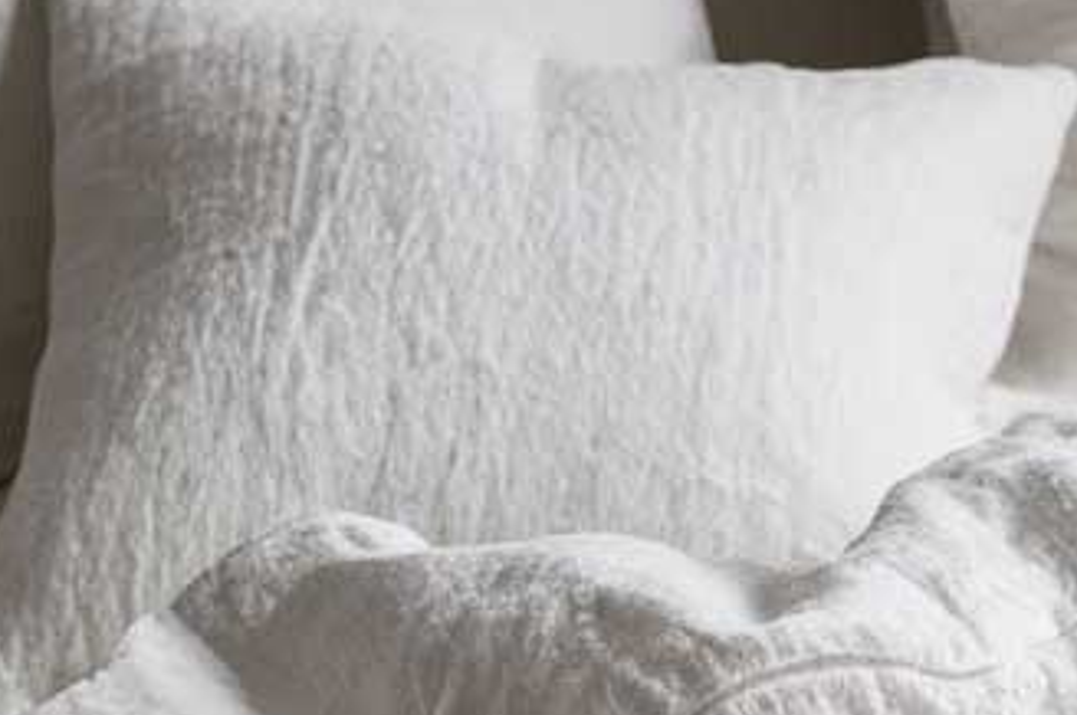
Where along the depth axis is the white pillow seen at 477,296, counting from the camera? 3.40 m
